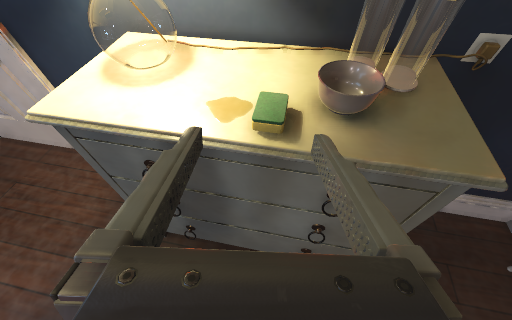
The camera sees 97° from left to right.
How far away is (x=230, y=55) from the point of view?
0.663 metres

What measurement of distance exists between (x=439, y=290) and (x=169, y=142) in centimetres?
48.0

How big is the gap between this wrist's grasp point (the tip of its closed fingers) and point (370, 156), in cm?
33.2

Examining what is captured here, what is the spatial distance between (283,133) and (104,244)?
414 millimetres

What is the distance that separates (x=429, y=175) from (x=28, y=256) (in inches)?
65.01

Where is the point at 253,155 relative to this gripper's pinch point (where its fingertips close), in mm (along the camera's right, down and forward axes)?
(-7, 4, 327)

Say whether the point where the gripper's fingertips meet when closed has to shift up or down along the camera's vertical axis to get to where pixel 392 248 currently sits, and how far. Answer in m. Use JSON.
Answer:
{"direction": "down", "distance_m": 0.044}

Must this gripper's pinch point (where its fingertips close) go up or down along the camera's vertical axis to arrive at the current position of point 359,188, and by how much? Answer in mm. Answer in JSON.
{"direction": "down", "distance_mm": 28}

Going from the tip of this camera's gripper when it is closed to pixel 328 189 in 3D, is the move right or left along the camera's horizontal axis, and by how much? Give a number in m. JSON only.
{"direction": "right", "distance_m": 0.040}

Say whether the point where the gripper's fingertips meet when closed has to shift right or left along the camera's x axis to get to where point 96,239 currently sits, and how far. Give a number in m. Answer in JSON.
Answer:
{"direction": "left", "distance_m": 0.051}

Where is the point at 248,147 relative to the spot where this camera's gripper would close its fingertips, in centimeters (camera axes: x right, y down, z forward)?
(-1.7, -1.1, 28.8)

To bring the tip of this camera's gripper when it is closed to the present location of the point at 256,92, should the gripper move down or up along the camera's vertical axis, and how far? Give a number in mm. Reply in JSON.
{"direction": "up", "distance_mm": 150}

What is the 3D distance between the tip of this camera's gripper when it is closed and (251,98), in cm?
39.1

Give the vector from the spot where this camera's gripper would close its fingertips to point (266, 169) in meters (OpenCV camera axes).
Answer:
(0.023, 0.036, 0.354)

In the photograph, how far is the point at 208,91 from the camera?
1.820 feet

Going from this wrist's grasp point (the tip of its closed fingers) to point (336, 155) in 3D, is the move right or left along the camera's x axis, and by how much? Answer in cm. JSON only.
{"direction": "right", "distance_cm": 4.7}

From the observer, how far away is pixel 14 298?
0.999 meters

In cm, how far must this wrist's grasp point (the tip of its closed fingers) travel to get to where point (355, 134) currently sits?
35.5

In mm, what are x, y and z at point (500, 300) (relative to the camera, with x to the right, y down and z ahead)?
(1051, 604, 973)

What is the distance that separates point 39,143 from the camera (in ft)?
5.180
